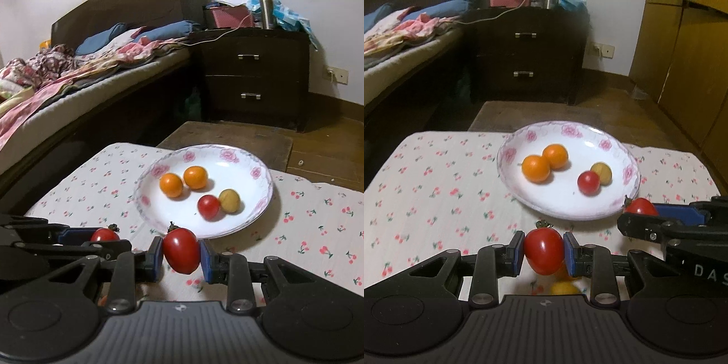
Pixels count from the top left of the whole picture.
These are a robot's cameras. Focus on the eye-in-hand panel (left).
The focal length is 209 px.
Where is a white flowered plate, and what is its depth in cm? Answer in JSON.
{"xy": [234, 154], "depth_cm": 31.8}
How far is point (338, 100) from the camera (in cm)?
91.5
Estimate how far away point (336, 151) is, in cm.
73.8
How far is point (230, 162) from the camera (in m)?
0.321
